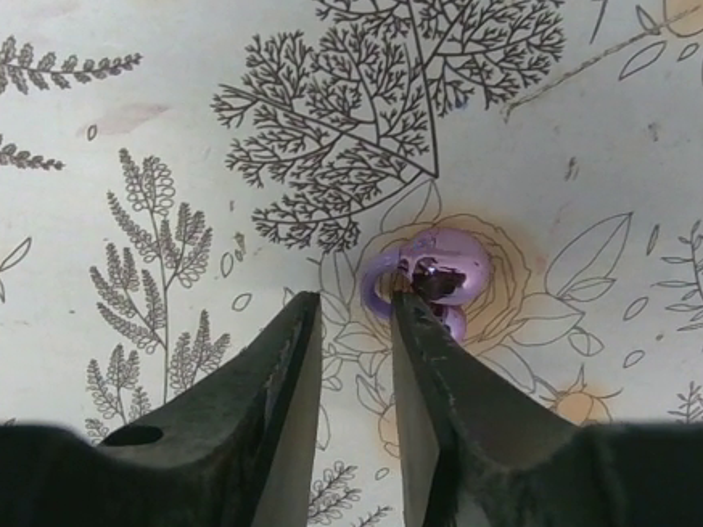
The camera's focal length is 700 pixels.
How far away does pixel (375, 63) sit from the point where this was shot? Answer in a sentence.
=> Seen from the camera, pixel (375, 63) lies at a depth of 0.133 m.
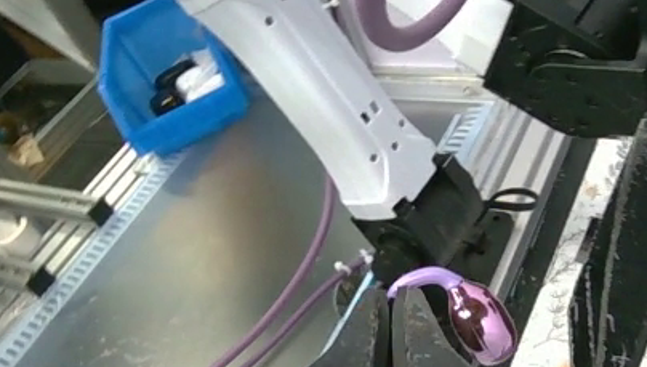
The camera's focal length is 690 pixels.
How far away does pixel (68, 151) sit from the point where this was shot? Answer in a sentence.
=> Seen from the camera, pixel (68, 151) lies at a depth of 2.388 m.
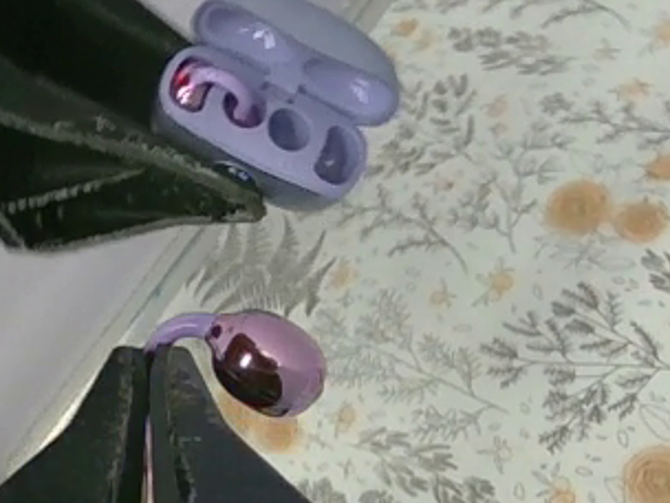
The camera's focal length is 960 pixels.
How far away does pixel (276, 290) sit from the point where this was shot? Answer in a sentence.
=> Seen from the camera, pixel (276, 290) lies at a depth of 0.719 m.
